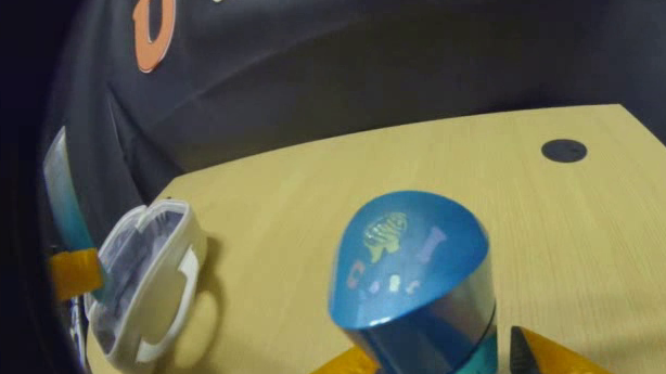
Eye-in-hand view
> Now find how far the spot at pixel <583, 171> is from the upright blue-capped bottle near <420, 300>. I need it in millimeters.
365 millimeters
> Tell me how far it is between the spot at pixel <412, 54> and the spot at pixel <323, 261>. I need it in millimeters.
433 millimeters
> I need to know: is the spot at pixel <219, 336> nearer the camera than the upright blue-capped bottle near <420, 300> is?
no
> which one is more distant the spot at pixel <583, 171> or the spot at pixel <497, 85>
the spot at pixel <497, 85>
